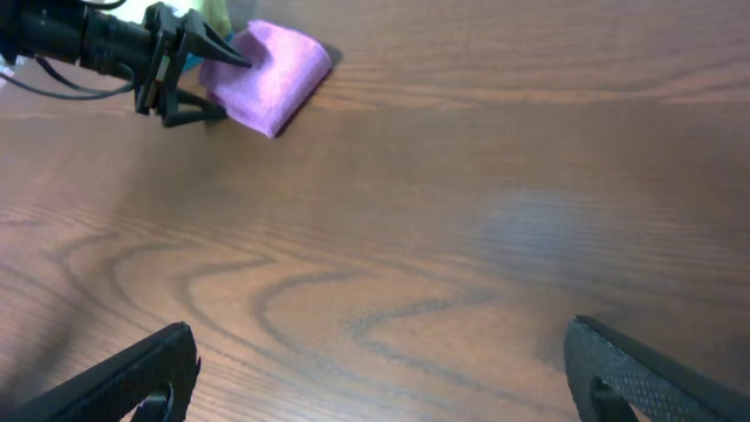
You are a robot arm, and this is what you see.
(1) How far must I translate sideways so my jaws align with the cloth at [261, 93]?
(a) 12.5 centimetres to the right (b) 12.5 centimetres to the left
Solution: b
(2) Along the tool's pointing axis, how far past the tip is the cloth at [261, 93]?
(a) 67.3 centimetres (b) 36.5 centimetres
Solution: b
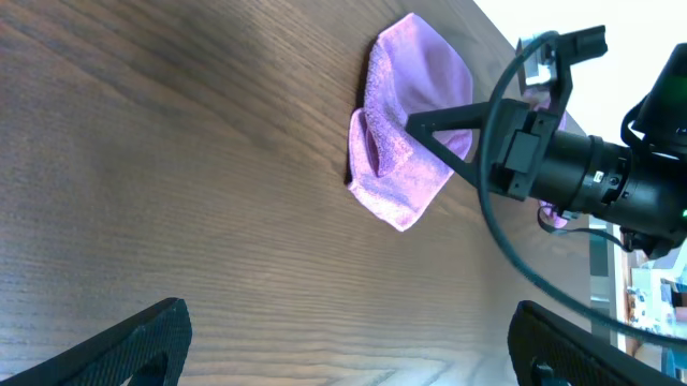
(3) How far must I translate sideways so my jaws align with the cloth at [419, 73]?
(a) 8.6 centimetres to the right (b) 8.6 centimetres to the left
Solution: a
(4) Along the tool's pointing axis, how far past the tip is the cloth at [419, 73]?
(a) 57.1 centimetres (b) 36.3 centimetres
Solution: b
